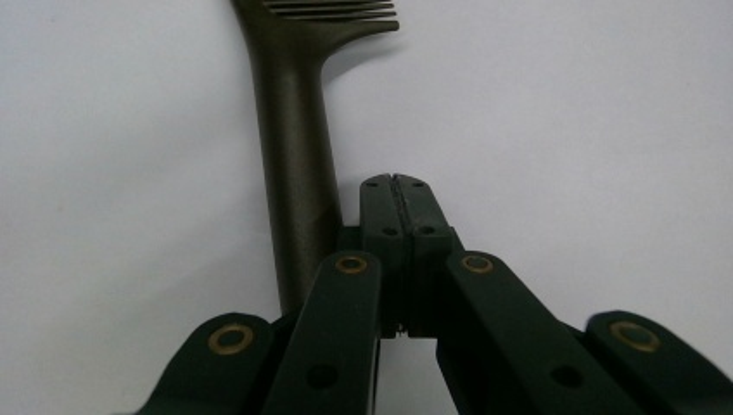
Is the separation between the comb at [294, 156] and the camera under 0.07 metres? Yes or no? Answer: No
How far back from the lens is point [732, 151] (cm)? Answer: 13.3 centimetres or so.
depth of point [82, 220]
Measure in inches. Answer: Estimated at 4.1 inches.
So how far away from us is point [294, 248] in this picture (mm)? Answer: 89 millimetres, roughly.
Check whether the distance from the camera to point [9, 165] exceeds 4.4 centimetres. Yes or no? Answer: Yes
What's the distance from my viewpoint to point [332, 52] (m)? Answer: 0.111 metres, roughly.
